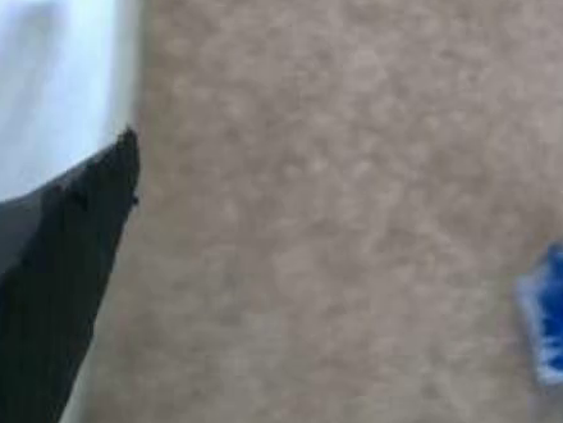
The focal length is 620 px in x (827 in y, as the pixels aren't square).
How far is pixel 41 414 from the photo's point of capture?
0.095 m

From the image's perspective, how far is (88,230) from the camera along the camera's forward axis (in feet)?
0.362

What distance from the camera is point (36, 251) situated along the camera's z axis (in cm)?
9.4

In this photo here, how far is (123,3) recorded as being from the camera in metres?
0.214

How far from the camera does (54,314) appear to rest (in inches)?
3.89
